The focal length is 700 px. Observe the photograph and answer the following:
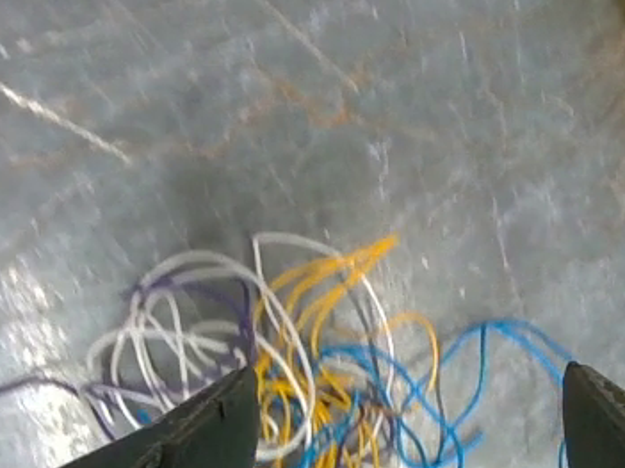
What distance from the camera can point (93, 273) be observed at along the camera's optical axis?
10.38 inches

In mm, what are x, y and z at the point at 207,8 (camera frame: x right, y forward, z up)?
(-37, 270, 82)

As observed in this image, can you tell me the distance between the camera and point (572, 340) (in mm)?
299

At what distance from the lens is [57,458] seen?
26.2 centimetres

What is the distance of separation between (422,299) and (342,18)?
0.378ft

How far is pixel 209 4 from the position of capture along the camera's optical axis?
10.64 inches

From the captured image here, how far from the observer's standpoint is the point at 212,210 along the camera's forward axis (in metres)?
0.27

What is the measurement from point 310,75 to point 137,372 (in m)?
0.13

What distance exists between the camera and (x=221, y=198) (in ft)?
0.89

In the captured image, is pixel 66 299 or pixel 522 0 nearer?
pixel 66 299

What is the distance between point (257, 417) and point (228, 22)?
17.0 cm

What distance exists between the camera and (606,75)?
0.984 feet

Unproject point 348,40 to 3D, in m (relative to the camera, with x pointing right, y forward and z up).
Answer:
(0.015, 0.279, 0.075)

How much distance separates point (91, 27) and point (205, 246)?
0.09 metres

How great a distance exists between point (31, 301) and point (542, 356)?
20.5cm

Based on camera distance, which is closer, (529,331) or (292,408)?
(292,408)

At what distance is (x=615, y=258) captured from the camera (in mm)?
302

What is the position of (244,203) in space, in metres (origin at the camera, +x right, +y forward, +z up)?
(-0.025, 0.273, 0.011)

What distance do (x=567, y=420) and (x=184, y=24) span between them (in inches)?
7.85

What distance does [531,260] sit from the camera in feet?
0.97

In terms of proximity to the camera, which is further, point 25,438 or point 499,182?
point 499,182
